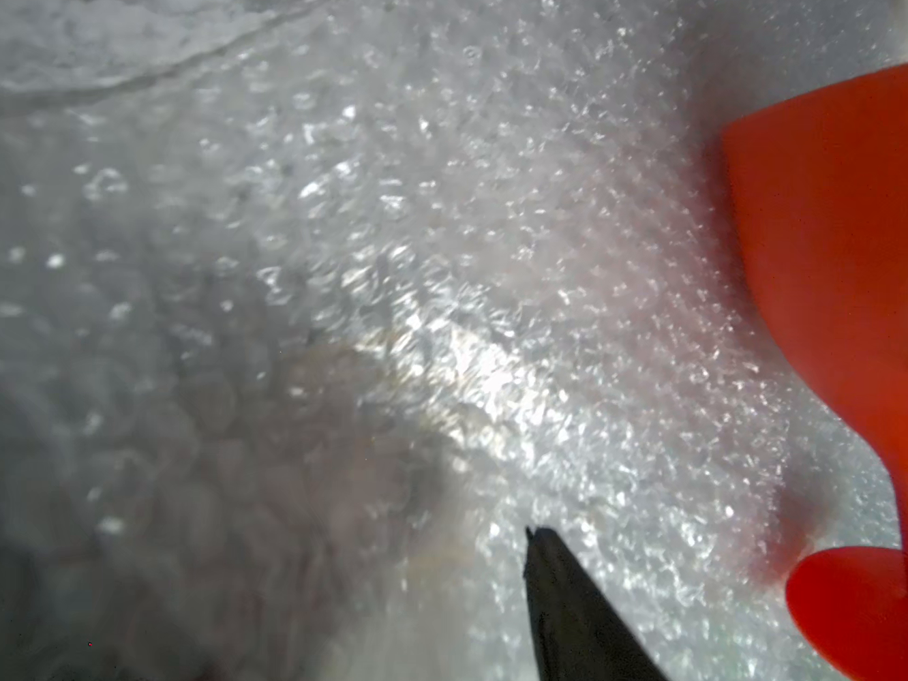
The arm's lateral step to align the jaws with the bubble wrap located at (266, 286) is 34 mm to the left.
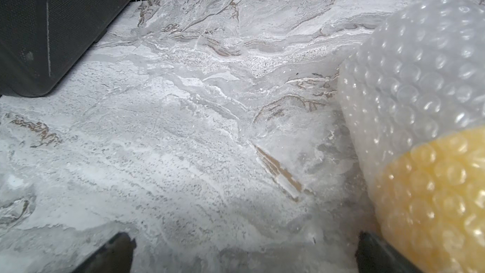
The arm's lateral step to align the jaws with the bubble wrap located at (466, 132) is 84 mm to the right.
